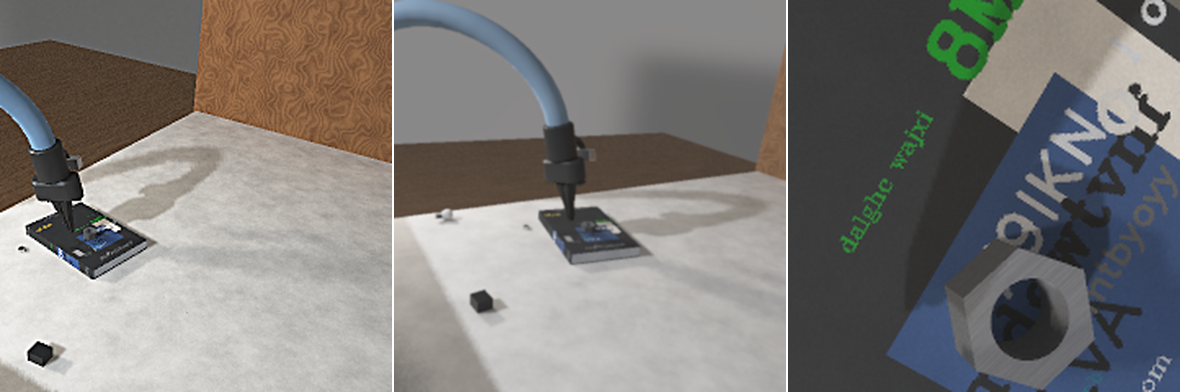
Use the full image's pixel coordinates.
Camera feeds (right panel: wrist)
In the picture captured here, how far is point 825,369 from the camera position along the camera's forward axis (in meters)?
0.129

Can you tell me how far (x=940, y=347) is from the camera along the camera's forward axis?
5.39 inches

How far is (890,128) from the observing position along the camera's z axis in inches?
5.14

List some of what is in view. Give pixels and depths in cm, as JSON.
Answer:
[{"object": "nut", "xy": [1045, 336], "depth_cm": 13.7}, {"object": "book", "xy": [812, 173], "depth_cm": 12.6}]

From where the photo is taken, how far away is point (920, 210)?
0.134m
